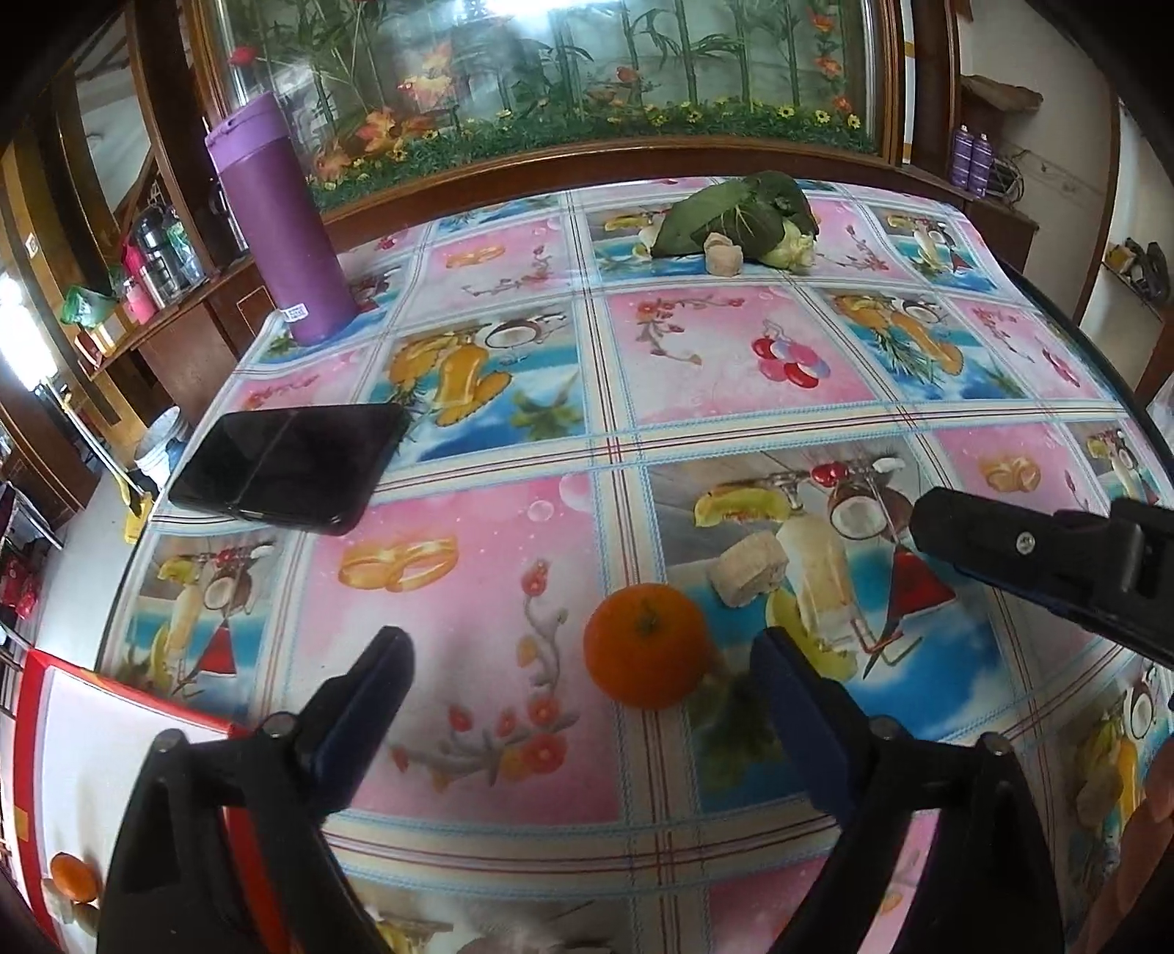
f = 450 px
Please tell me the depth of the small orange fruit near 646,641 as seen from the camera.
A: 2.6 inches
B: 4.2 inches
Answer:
B: 4.2 inches
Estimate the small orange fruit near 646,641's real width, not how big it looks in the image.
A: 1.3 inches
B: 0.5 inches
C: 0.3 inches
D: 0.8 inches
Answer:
A: 1.3 inches
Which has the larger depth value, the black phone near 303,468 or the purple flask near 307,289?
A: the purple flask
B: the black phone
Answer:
A: the purple flask
